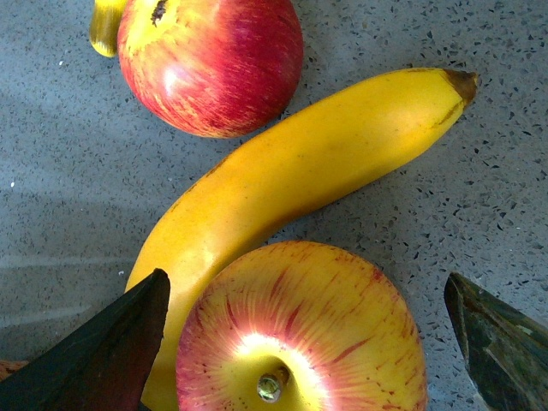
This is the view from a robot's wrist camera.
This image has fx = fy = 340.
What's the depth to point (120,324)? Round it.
7 centimeters
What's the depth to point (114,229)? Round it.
20 centimeters
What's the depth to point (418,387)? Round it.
8 centimeters
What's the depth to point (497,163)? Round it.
13 centimeters
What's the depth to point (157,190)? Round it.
19 centimeters
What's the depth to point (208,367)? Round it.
9 centimeters
